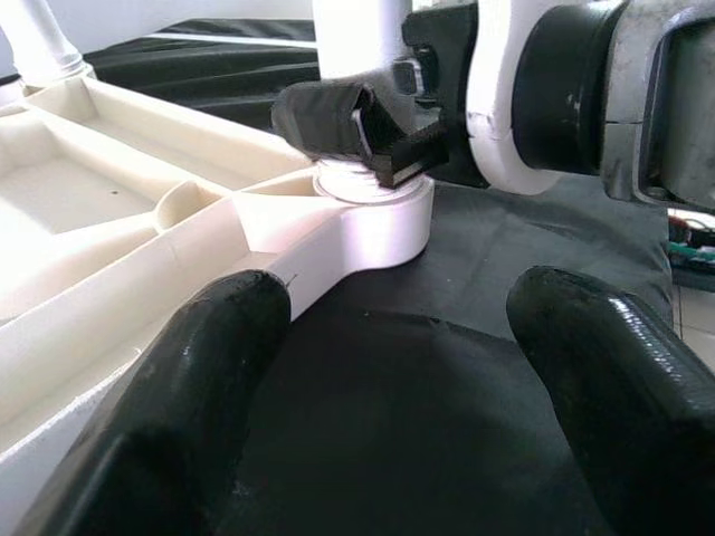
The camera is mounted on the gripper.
- Roughly how far is pixel (263, 326) from pixel (76, 74) in the actual scene?
a: 654 mm
b: 378 mm
- b
- Is pixel (276, 149) less than 500 mm from the camera?
a: Yes
b: No
- a
- Now find how far pixel (627, 156) is from pixel (276, 149).
a: 248 mm
b: 118 mm
c: 171 mm
- c
- At what distance from the camera does pixel (627, 156) appear?
a: 109 mm
b: 76 mm
- a
- Please identify which of pixel (637, 18) and pixel (76, 74) is nearest the camera.
a: pixel (637, 18)
b: pixel (76, 74)
- a
- So which is further, pixel (358, 312) or pixel (263, 326)?
a: pixel (263, 326)
b: pixel (358, 312)
- b
- Camera-to-pixel (114, 168) range?
a: 862 mm
b: 475 mm
c: 261 mm
- c
